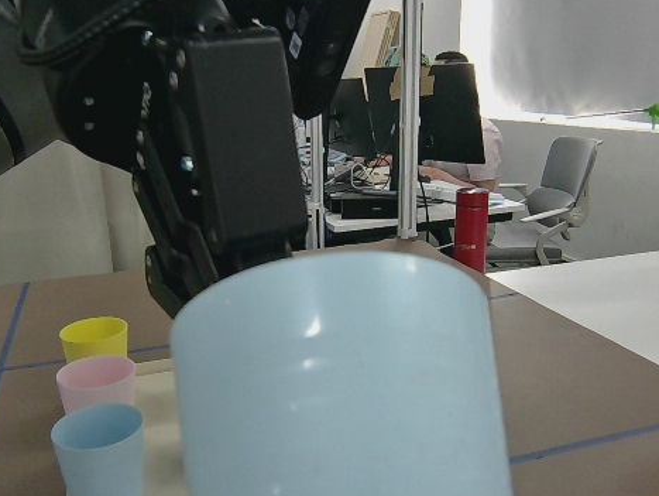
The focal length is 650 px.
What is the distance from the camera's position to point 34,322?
100.2cm

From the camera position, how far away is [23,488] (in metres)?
0.60

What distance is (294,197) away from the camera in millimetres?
222

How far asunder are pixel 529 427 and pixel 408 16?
87.6cm

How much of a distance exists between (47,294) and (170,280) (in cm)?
95.4

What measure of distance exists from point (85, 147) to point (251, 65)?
0.311 ft

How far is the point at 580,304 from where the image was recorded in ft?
4.36

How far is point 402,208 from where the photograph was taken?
1.41m

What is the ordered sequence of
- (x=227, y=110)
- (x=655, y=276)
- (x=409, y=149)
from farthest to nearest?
(x=655, y=276), (x=409, y=149), (x=227, y=110)

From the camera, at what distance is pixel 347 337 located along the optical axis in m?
0.13

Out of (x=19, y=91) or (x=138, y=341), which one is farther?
(x=138, y=341)

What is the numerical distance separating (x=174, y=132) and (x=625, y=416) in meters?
0.65

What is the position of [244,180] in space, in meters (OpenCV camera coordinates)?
(-0.028, -0.022, 0.214)

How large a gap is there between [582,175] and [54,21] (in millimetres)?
2916

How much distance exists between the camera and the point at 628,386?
0.78 m

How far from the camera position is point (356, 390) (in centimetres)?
12.9

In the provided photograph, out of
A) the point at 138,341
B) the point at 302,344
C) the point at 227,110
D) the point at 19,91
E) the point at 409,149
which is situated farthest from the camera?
the point at 409,149

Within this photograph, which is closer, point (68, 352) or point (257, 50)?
point (257, 50)

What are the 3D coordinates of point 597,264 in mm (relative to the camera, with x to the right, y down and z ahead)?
(635, 41, 1577)

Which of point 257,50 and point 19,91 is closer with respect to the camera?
point 257,50

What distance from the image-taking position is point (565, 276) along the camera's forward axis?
1.50 meters

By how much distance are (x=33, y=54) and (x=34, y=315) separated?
2.943ft

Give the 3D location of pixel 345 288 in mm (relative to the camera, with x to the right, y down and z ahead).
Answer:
(3, 9, 138)
